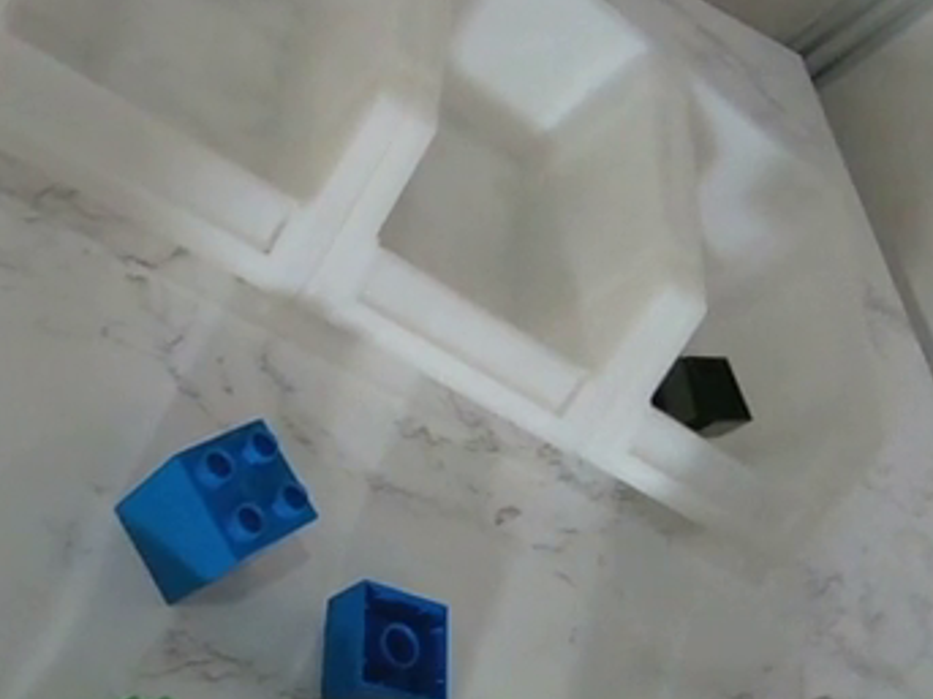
depth to the studded blue brick at pixel (229, 499)	27.3 cm.
the studded blue brick at pixel (229, 499) length	4.7 cm.
breadth of the studded blue brick at pixel (229, 499)	3.1 cm.
